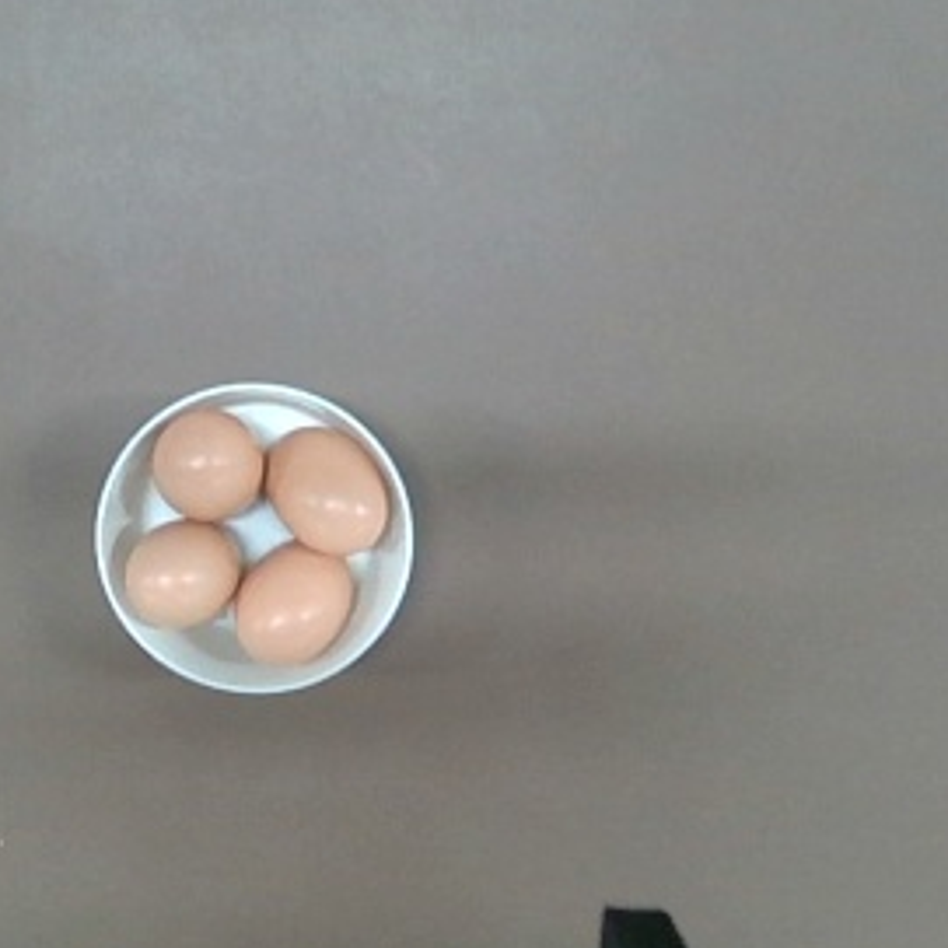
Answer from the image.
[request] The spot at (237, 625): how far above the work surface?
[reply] Its height is 29 mm.
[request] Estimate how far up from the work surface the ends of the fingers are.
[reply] The tips are 390 mm up.
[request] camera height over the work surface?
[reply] The camera is at 542 mm.
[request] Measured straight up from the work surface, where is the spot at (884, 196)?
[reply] Its height is 0 mm.
